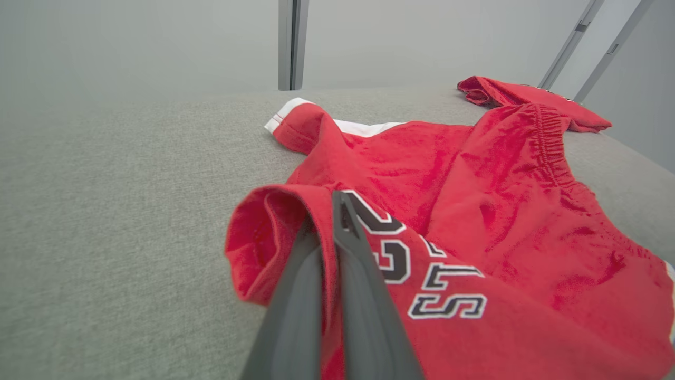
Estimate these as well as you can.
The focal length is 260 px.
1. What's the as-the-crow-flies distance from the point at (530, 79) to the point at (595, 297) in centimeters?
113.0
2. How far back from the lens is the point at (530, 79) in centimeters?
98.4
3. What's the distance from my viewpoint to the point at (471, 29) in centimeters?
73.9
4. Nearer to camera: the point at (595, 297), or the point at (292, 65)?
point at (595, 297)
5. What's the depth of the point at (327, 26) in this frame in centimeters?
58.9
